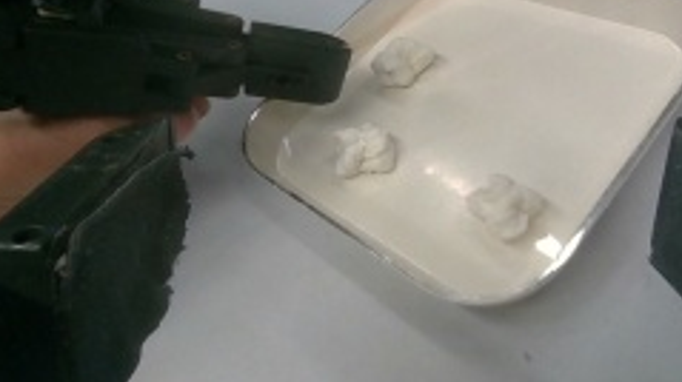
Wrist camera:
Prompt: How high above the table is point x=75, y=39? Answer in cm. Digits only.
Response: 10.4

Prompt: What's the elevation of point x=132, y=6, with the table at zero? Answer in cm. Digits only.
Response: 9.2

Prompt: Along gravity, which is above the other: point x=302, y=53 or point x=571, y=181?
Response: point x=302, y=53

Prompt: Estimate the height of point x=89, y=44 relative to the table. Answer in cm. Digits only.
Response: 10.1

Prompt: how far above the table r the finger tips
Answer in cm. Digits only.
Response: 10.5

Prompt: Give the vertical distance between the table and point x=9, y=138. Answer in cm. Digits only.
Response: 8.8

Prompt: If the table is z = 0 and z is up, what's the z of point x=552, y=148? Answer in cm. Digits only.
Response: 0.0

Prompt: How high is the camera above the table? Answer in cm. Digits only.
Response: 18.8

